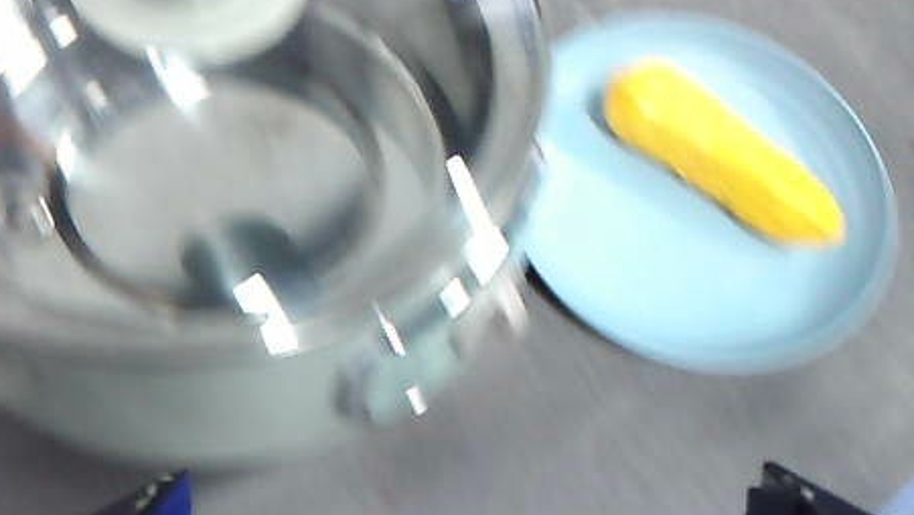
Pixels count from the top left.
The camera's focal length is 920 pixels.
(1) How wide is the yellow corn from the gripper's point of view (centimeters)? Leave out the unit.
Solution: 3.8
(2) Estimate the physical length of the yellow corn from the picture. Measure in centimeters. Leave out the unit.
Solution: 13.3
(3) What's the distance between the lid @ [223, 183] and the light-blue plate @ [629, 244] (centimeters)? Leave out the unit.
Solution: 19.2
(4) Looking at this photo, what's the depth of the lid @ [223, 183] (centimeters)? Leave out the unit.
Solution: 40.8
